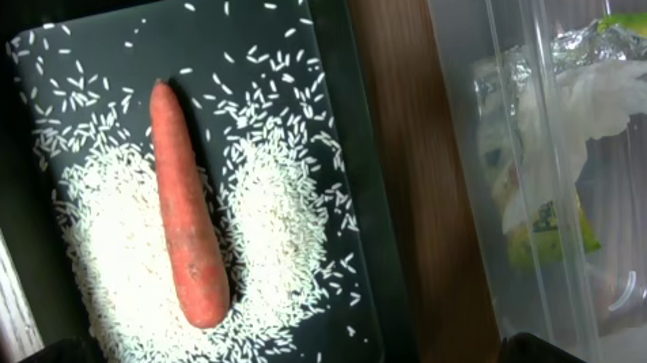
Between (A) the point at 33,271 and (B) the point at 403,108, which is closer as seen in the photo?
(A) the point at 33,271

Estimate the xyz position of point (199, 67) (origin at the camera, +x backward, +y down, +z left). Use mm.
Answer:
(-243, -63, 69)

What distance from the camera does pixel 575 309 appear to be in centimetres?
19.8

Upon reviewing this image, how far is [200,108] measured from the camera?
245 mm

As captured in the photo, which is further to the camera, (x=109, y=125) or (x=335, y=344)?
(x=335, y=344)

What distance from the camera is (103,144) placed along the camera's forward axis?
237 mm

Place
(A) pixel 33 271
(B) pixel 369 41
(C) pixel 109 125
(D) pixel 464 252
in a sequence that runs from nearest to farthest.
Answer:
(A) pixel 33 271, (C) pixel 109 125, (B) pixel 369 41, (D) pixel 464 252

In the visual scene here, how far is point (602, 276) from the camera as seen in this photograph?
0.313 m

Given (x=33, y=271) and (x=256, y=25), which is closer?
(x=33, y=271)

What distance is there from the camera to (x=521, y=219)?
24.7cm

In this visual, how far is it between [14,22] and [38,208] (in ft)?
0.319

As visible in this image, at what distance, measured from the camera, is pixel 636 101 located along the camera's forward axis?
0.241m

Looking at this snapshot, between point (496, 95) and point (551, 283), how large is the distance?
106 mm

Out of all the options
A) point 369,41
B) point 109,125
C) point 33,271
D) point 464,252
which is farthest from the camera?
point 464,252

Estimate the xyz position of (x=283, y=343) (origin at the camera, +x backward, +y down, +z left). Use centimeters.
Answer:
(-26.9, 10.1, 2.5)

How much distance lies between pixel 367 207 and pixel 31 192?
7.31 inches

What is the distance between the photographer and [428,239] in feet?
0.926

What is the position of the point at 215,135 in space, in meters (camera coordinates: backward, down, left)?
(-0.248, -0.026, 0.062)

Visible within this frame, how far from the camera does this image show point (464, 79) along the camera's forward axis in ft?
0.891

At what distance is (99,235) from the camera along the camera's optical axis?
24.1cm

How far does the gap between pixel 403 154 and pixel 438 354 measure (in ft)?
0.443

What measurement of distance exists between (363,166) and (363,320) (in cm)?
10.0

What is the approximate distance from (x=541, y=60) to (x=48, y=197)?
25.8 cm
